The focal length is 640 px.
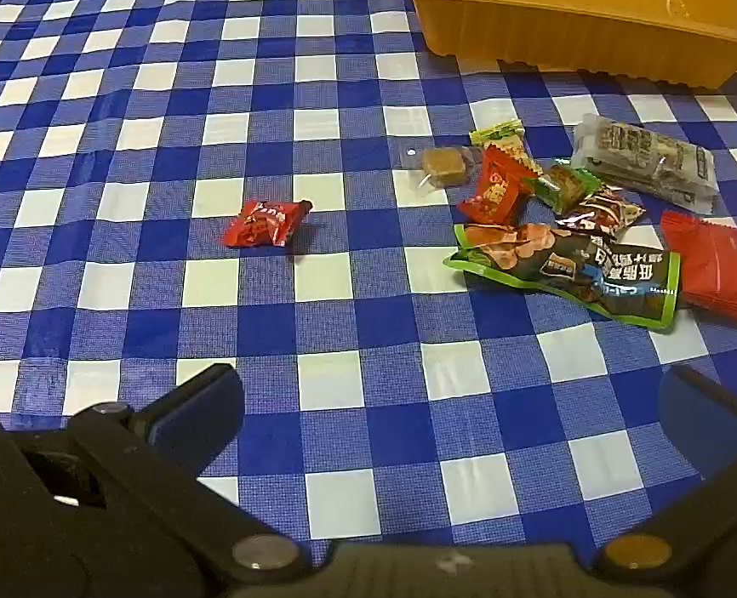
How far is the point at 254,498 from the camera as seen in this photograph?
246mm

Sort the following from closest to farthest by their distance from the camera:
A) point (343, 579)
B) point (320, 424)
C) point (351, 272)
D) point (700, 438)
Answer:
point (343, 579), point (700, 438), point (320, 424), point (351, 272)

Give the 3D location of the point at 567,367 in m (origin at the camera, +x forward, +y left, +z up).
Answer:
(0.276, -0.089, -0.032)

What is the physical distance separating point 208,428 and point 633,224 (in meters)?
0.272

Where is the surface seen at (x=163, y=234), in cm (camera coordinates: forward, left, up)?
(32.0, 10.8, 3.1)

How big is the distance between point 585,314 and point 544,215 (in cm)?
6.3

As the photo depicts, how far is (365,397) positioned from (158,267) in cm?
12.4

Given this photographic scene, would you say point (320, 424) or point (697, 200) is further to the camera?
point (697, 200)

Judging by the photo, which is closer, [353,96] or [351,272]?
[351,272]

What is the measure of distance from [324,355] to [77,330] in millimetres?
122

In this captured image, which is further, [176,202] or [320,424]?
[176,202]

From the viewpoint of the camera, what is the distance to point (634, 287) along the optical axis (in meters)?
0.275

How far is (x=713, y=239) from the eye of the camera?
0.283 meters

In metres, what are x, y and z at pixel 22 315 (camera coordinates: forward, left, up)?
(0.290, 0.177, -0.013)

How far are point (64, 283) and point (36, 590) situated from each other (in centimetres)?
27.6

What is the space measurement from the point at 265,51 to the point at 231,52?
2.4 centimetres

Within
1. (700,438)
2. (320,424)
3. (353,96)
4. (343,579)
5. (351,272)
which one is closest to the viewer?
(343,579)

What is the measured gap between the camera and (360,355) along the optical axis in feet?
0.928

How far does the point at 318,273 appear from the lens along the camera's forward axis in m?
0.309

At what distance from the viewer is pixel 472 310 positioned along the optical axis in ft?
0.970

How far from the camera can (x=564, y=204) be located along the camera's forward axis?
31.0cm

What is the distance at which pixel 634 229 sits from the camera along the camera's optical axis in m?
0.317

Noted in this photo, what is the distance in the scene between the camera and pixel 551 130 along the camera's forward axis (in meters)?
0.361
